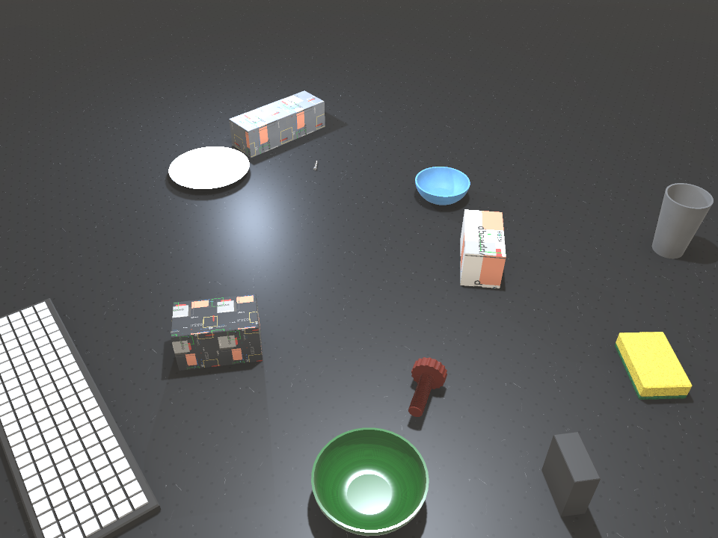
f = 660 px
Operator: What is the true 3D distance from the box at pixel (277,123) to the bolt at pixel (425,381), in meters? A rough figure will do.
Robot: 0.72 m
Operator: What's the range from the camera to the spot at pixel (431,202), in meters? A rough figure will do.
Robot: 1.25 m
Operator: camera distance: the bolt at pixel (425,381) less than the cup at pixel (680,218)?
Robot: yes
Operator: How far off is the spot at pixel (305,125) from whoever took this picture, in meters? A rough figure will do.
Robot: 1.45 m
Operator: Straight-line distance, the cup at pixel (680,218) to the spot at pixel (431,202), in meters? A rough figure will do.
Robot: 0.43 m
